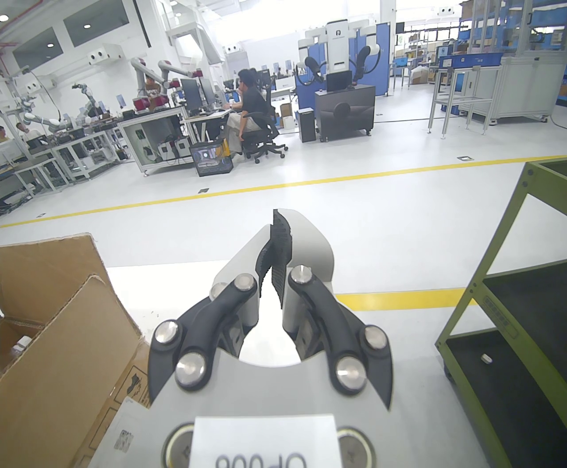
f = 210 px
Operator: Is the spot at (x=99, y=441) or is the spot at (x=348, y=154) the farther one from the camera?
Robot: the spot at (x=348, y=154)
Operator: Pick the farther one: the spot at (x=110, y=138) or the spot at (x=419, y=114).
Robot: the spot at (x=110, y=138)
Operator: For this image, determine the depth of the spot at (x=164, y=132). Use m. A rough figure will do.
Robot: 3.4 meters
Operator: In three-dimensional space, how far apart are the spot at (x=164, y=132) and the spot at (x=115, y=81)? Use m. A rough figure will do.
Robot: 3.2 meters
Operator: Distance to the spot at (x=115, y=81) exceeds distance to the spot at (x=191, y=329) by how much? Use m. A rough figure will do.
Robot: 4.7 meters
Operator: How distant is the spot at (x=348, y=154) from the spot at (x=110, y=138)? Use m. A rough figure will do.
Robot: 4.8 meters
